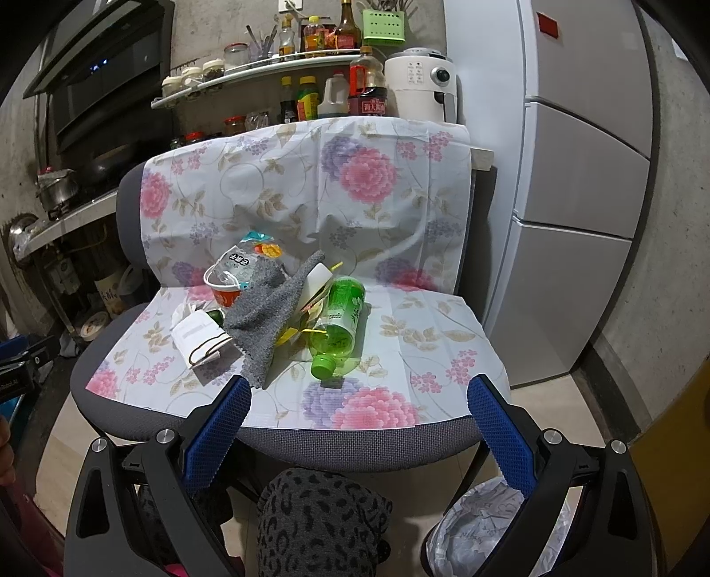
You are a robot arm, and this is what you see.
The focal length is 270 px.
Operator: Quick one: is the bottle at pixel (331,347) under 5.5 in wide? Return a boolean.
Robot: True
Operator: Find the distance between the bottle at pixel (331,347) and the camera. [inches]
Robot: Approximately 15.4 in
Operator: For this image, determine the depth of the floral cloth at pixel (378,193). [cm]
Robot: Approximately 49.8 cm
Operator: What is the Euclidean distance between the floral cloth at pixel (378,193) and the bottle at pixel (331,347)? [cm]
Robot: Approximately 30.6 cm
